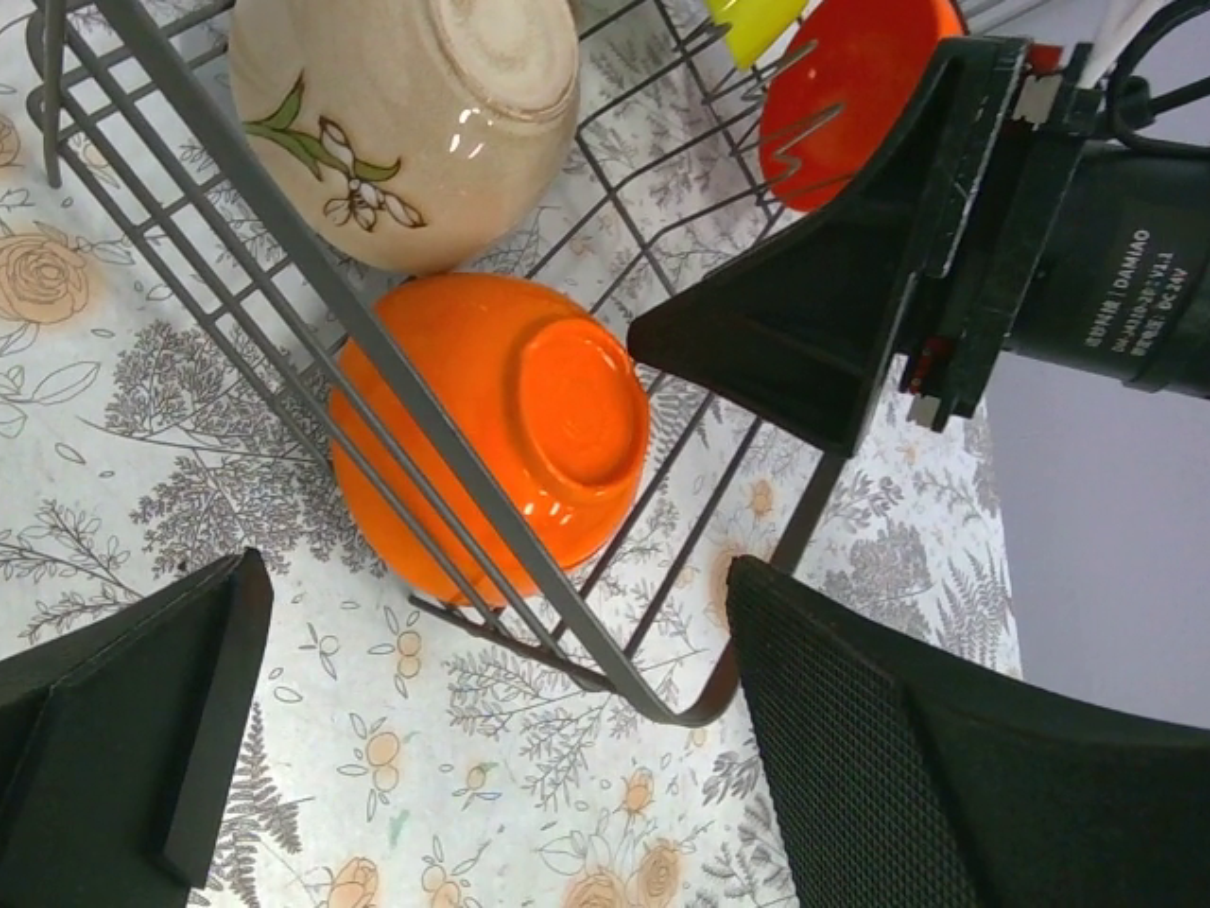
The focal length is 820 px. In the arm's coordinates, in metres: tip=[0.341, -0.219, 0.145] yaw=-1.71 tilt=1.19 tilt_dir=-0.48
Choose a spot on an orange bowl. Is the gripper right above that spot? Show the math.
Orange bowl: at (524, 367)
Spot straight below the gripper: (217, 589)
Gap right in the picture ≈ 0.055 m
Gap up in the picture ≈ 0.062 m
Picture right, in the arm's axes = (cos(yaw), sin(yaw)) = (cos(-1.71), sin(-1.71)) = (-0.139, -0.990)
Picture up, in the arm's axes = (-sin(yaw), cos(yaw)) = (0.990, -0.139)
Move = gap right × picture right + gap up × picture up = 0.055 × (-0.139, -0.990) + 0.062 × (0.990, -0.139) = (0.054, -0.063) m
New position = tip + move = (0.341, -0.219) + (0.054, -0.063) = (0.395, -0.282) m
Length of the move = √(0.054² + (-0.063)²) = 0.083 m
Lined up (within 0.02 m)? 0.083 ≥ 0.02, so no
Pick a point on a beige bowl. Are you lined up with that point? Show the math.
Beige bowl: at (407, 95)
Spot straight below the gripper: (217, 589)
Gap right in the picture ≈ 0.013 m
Gap up in the picture ≈ 0.132 m
Picture right, in the arm's axes = (cos(yaw), sin(yaw)) = (cos(-1.71), sin(-1.71)) = (-0.139, -0.990)
Picture up, in the arm's axes = (-sin(yaw), cos(yaw)) = (0.990, -0.139)
Move = gap right × picture right + gap up × picture up = 0.013 × (-0.139, -0.990) + 0.132 × (0.990, -0.139) = (0.129, -0.031) m
New position = tip + move = (0.341, -0.219) + (0.129, -0.031) = (0.470, -0.250) m
Length of the move = √(0.129² + (-0.031)²) = 0.133 m
Lined up (within 0.02 m)? 0.133 ≥ 0.02, so no
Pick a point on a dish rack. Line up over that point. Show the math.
Dish rack: at (146, 52)
Spot straight below the gripper: (217, 589)
Gap right in the picture ≈ -0.063 m
Gap up in the picture ≈ 0.088 m
Picture right, in the arm's axes = (cos(yaw), sin(yaw)) = (cos(-1.71), sin(-1.71)) = (-0.139, -0.990)
Picture up, in the arm's axes = (-sin(yaw), cos(yaw)) = (0.990, -0.139)
Move = gap right × picture right + gap up × picture up = -0.063 × (-0.139, -0.990) + 0.088 × (0.990, -0.139) = (0.096, 0.050) m
New position = tip + move = (0.341, -0.219) + (0.096, 0.050) = (0.437, -0.169) m
Length of the move = √(0.096² + 0.050²) = 0.108 m
Lined up before moving (within 0.02 m)? 0.108 ≥ 0.02, so no
